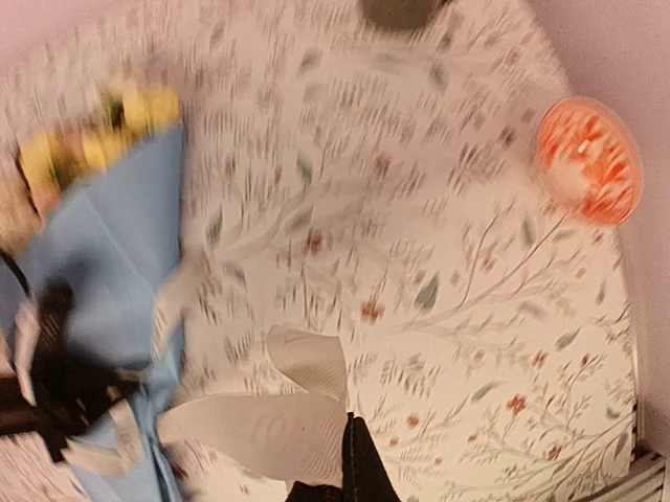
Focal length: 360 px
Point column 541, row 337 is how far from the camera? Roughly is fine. Somewhere near 281 millimeters.
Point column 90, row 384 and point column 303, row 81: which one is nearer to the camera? Point column 90, row 384, it seems.
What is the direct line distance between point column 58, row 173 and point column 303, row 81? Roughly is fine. Estimated: 251 millimeters.
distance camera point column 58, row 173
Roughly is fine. Point column 58, row 173 sits about 251 millimeters away.
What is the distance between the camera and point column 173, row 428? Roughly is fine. Somewhere near 276 millimeters.
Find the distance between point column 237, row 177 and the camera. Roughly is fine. Approximately 314 millimeters.
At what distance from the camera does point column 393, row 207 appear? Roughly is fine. Its depth is about 302 millimeters.
